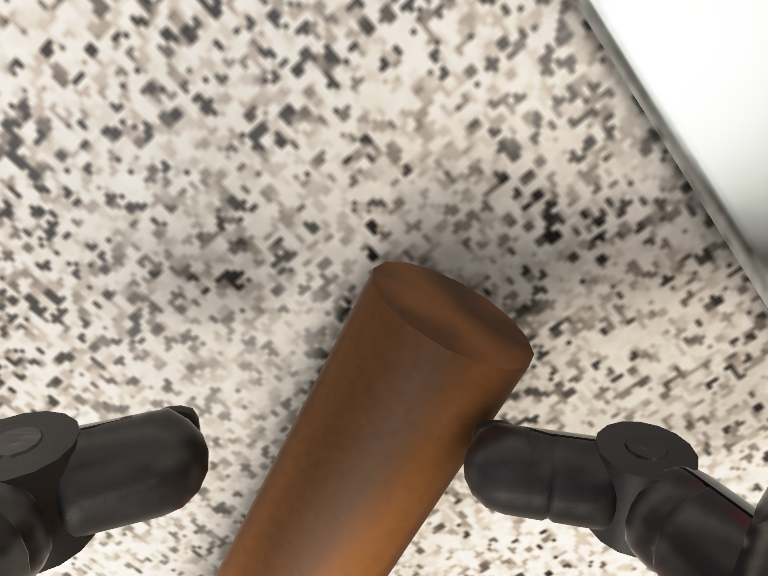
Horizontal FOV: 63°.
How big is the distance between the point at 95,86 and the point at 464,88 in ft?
0.240

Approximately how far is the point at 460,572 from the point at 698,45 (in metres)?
0.144

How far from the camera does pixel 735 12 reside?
110mm

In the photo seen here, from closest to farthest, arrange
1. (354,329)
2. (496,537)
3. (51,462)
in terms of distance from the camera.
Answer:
(51,462), (354,329), (496,537)

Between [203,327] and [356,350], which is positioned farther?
[203,327]

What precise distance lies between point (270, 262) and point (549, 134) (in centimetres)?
6.5

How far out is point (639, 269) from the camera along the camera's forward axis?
13.9 cm

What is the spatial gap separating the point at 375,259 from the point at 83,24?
73mm

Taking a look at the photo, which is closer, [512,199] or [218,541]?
[512,199]

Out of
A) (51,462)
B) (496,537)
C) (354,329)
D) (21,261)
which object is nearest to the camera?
(51,462)

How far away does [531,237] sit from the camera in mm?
136

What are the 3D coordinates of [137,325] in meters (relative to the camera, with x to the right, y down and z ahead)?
(-0.057, 0.009, 0.146)

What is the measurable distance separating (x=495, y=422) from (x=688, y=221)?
6.2cm

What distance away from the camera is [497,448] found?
0.350 ft

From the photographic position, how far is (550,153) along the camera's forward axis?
12.9 centimetres

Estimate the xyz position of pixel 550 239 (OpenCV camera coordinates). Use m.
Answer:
(0.036, -0.011, 0.136)

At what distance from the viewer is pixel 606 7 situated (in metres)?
0.110

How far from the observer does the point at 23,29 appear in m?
0.120

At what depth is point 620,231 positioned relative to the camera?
135 millimetres

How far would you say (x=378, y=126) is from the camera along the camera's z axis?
12.7 cm

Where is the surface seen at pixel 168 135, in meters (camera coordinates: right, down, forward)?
(-0.044, -0.031, 0.128)

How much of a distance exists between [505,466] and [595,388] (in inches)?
2.22
